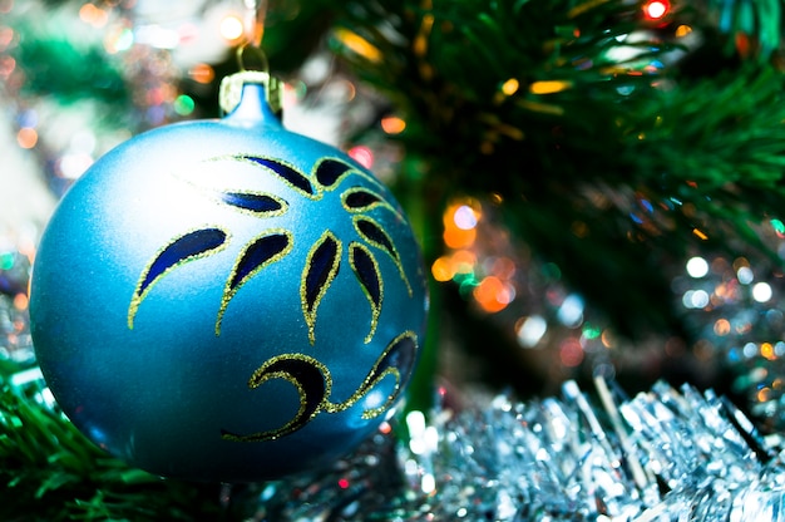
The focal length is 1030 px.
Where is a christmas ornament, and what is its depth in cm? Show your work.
Location: (230, 296)
Endpoints: (34, 323), (421, 270)
Size in pixels = √((421 - 34)² + (323 - 270)²) = 391 px
Actual size ≈ 7.9 cm
Distance = focal length · actual size / size in pixels = 1030 · 7.9 / 391 = 20.8 cm
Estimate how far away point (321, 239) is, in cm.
21.0
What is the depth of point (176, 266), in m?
0.20
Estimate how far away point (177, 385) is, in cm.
20.3
